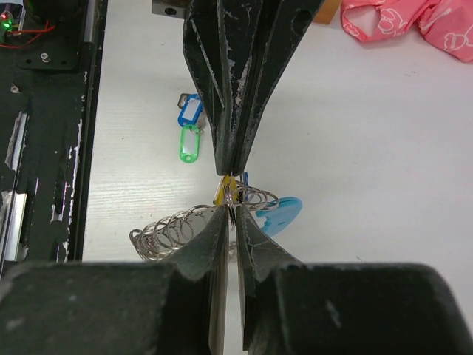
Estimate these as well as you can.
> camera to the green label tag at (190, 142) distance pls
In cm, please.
around 35.0 cm
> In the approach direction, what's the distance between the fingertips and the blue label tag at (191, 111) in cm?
around 21.1 cm
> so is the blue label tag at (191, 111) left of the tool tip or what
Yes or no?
yes
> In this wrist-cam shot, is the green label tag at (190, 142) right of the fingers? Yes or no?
no
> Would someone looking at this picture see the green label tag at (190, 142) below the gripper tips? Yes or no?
no
